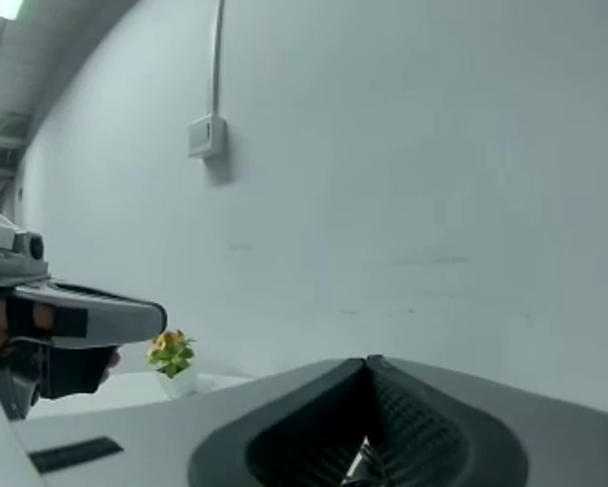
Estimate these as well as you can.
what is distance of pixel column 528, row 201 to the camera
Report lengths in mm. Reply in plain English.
323 mm.
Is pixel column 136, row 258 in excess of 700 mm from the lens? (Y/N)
Y.
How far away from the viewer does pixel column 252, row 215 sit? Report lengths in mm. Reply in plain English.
598 mm or so.
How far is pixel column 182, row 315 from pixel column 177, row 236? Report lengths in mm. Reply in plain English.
The distance is about 220 mm.
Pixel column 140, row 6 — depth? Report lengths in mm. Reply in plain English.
It's roughly 903 mm from the lens.
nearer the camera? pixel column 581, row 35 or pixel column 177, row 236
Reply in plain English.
Pixel column 581, row 35 is nearer the lens.
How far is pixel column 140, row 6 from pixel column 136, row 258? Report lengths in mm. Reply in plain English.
Roughly 1041 mm in a straight line.
